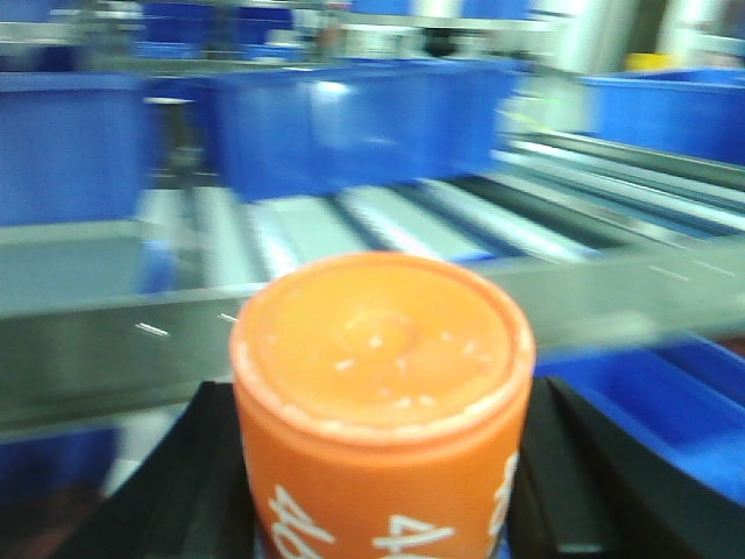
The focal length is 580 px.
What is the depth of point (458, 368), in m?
0.08
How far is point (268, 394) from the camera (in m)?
0.08
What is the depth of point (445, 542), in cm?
8.0
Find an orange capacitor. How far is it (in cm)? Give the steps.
Position in the image: (383, 397)
Edges: (236, 405), (527, 405)
Size in pixels = 527 - 236 = 291 px
Actual size ≈ 4.1 cm
Distance from the camera = focal length * actual size / size in pixels = 580 * 4.1 / 291 = 8.2 cm
